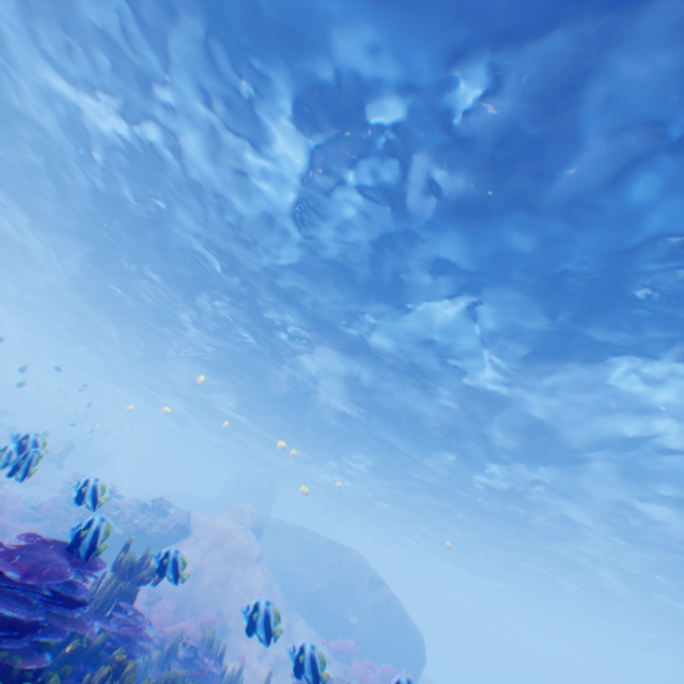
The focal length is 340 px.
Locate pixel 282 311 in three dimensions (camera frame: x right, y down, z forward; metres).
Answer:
(-3.01, -1.54, 17.34)

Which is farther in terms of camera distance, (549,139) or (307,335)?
(307,335)

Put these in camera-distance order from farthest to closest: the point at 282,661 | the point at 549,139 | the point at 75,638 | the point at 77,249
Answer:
the point at 77,249
the point at 282,661
the point at 549,139
the point at 75,638

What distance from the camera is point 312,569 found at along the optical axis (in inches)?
963

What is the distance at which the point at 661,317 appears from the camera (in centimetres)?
1012

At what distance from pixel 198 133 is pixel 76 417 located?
53.8 metres

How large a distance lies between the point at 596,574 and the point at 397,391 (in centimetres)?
2623

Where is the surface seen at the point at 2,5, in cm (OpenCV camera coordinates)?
(-1065, -1055, 1073)

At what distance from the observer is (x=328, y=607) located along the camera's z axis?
2195 cm

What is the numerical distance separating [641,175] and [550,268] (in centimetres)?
299

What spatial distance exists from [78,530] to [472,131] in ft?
35.8

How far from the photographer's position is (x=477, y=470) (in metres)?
22.4

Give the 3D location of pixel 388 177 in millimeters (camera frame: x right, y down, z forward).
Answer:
(1375, -4853, 10117)

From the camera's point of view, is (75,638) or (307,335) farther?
(307,335)

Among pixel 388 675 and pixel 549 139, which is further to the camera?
pixel 388 675

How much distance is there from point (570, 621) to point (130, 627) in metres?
61.3

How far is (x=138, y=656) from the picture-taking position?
5812mm

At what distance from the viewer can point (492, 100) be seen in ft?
25.8

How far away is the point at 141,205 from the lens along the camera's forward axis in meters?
15.4

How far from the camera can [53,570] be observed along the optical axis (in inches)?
150

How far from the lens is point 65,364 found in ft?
153

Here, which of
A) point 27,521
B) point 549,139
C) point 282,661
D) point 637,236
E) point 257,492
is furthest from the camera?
point 257,492

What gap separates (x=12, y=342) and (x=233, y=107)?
59.0 meters
